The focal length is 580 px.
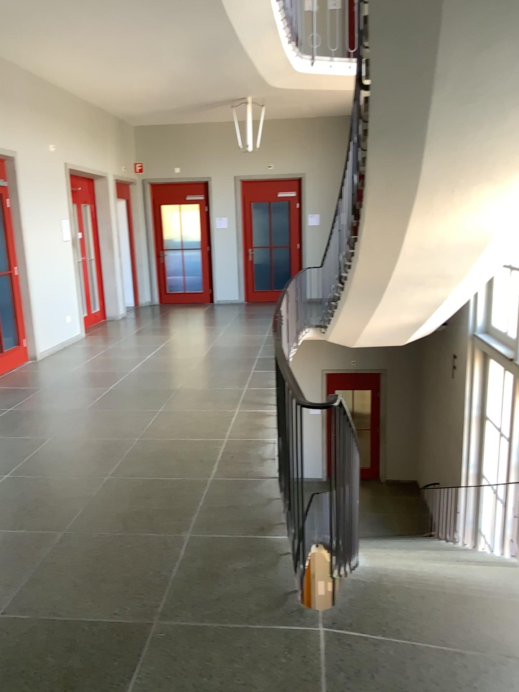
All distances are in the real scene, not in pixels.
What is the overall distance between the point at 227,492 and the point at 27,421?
216 cm

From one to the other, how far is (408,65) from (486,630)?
291cm

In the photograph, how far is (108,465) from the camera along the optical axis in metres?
3.91

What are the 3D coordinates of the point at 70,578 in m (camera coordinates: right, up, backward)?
(-0.87, -1.11, -2.67)

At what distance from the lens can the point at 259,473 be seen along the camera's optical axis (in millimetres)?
3764

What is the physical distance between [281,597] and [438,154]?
121 inches

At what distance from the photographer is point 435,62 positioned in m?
3.23

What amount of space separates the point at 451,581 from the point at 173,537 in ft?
4.65

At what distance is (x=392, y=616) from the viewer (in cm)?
236

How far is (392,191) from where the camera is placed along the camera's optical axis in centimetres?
448

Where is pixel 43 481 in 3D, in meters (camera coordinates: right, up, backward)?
(-1.38, -0.92, -3.69)

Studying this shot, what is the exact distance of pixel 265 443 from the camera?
4250 millimetres

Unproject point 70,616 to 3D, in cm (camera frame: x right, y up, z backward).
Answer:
(-79, -117, -241)

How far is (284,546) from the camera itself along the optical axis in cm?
292

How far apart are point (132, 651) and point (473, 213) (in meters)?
4.02

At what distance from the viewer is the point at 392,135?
154 inches

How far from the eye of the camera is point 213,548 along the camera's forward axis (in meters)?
2.90

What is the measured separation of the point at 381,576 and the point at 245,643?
0.82 metres
